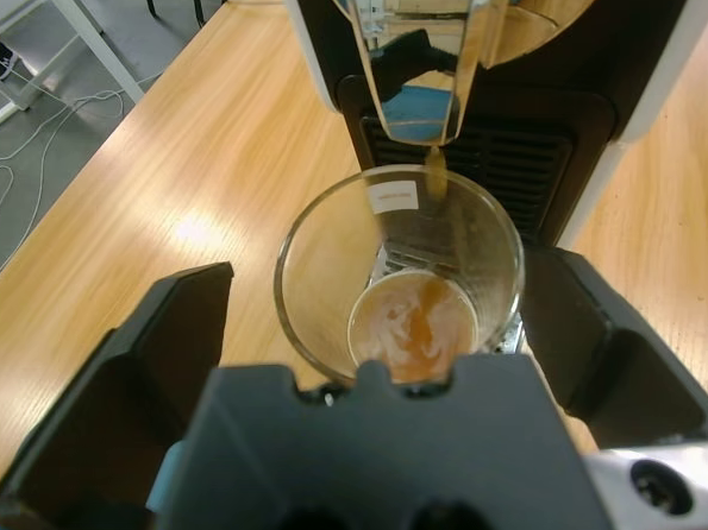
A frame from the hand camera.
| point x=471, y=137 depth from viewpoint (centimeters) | 12 |
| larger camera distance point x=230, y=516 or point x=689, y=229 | point x=689, y=229 |
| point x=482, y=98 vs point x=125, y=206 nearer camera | point x=482, y=98 |
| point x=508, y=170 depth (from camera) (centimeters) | 12 |
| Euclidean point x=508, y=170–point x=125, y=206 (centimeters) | 31 |
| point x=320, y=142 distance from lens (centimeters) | 29 |
